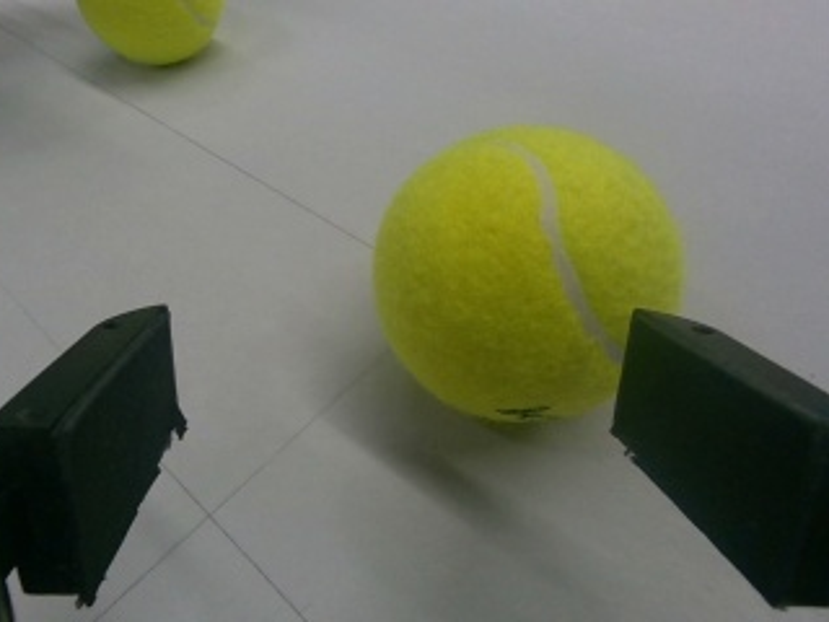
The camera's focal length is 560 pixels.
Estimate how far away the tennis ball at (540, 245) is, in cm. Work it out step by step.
Real span ~ 6.1 cm
Edge pixels: (432, 389), (611, 151)
Apparent span = sqrt((611 - 432)**2 + (389 - 151)**2) = 298 px
Depth = focal length * real span / apparent span = 560 * 6.1 / 298 = 11.5 cm
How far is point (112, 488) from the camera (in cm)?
7.4
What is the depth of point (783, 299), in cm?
16.5
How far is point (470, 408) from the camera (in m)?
0.125
